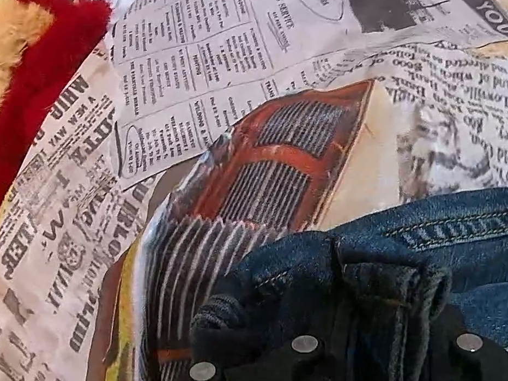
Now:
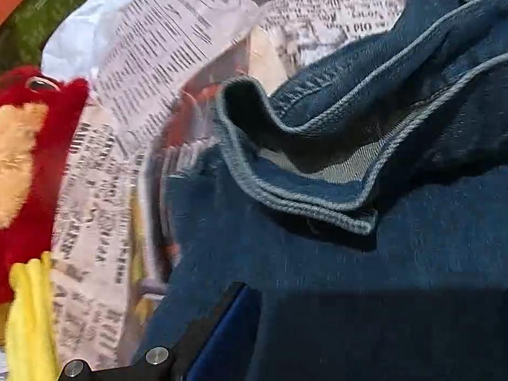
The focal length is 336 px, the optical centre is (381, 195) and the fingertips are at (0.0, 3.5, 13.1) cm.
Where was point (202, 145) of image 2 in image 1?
[245, 231]
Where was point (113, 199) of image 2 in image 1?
[88, 229]
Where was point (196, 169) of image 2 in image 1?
[237, 286]
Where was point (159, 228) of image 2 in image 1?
[157, 334]
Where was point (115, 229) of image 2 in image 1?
[82, 271]
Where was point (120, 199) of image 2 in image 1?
[97, 235]
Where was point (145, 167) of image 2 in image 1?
[150, 226]
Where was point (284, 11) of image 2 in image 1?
[418, 78]
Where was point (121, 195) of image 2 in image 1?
[100, 230]
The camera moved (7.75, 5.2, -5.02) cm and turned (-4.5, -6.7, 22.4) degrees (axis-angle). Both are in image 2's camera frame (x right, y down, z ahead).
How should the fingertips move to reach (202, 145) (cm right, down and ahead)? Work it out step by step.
In image 1: (245, 231)
Lens distortion: too large to triangulate
Depth ≈ 17.9 cm
Right of the camera ≈ -10.7 cm
Down from the camera ≈ -3.0 cm
From the fingertips = (right, down, depth) − fingertips = (-10.7, -3.0, 17.9) − (0.0, 3.5, 13.1) = (-10.7, -6.5, 4.8) cm
Between the fingers? no
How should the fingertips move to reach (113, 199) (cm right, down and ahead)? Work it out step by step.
In image 1: (88, 229)
Lens distortion: too large to triangulate
Depth ≈ 18.0 cm
Right of the camera ≈ -18.8 cm
Down from the camera ≈ 0.3 cm
From the fingertips = (right, down, depth) − fingertips = (-18.8, 0.3, 18.0) − (0.0, 3.5, 13.1) = (-18.8, -3.2, 4.9) cm
Between the fingers? no
